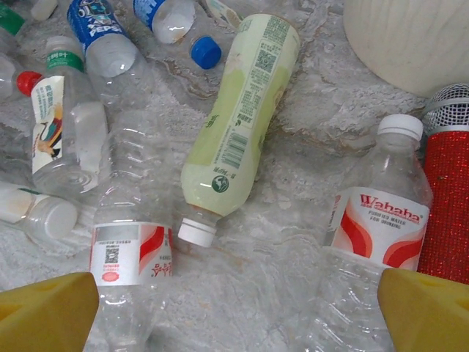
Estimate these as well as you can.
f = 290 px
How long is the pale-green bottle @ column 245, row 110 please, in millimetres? 213
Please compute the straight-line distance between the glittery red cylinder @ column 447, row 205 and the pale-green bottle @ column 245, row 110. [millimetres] 168
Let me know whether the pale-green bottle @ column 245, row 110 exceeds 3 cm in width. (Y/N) Y
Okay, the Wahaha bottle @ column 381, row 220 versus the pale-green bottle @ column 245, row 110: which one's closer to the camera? Wahaha bottle
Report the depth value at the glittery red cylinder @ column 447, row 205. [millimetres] 204
